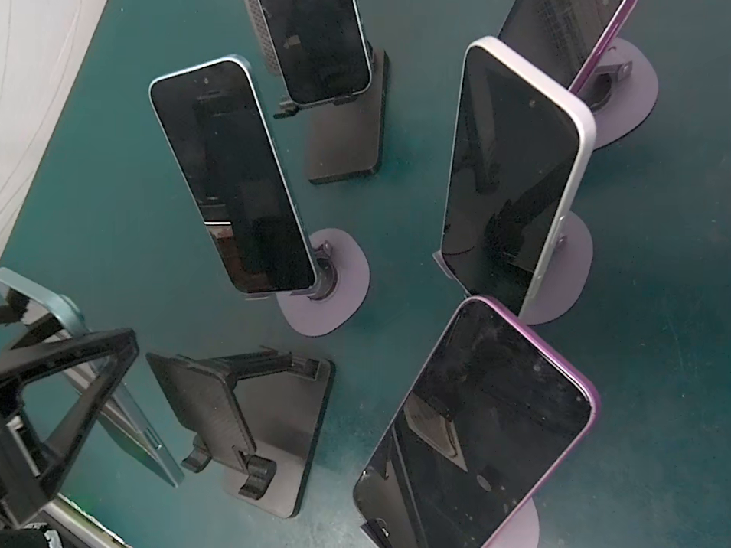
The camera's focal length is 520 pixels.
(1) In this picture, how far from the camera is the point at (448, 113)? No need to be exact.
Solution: 43 cm
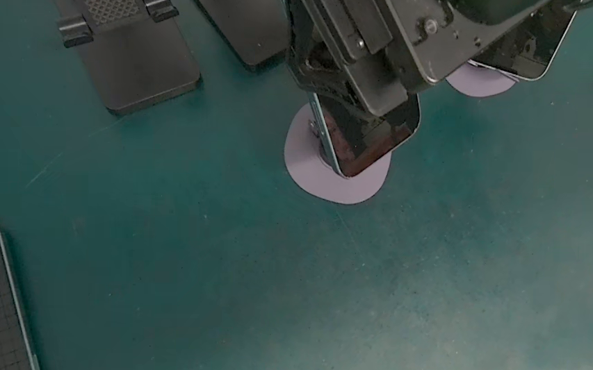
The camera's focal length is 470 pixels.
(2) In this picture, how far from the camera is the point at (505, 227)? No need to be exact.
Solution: 36 cm
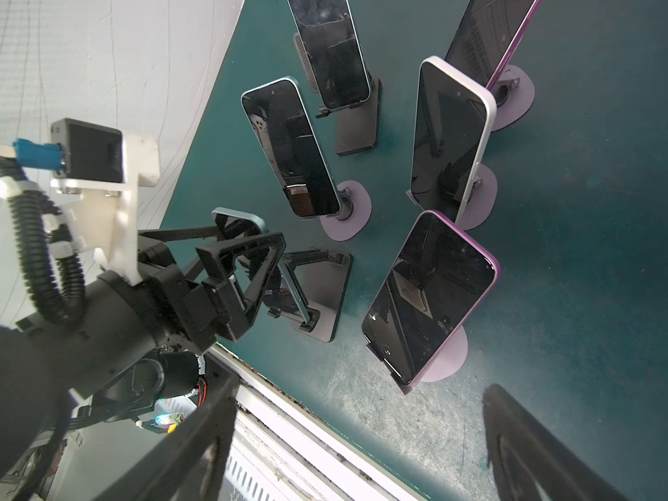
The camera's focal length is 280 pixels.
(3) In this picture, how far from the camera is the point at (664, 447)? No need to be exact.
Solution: 20 cm
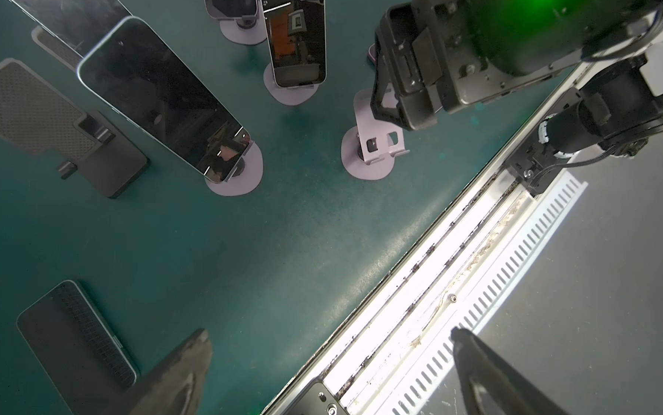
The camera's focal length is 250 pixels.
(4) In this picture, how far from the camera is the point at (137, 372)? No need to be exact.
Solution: 30 cm
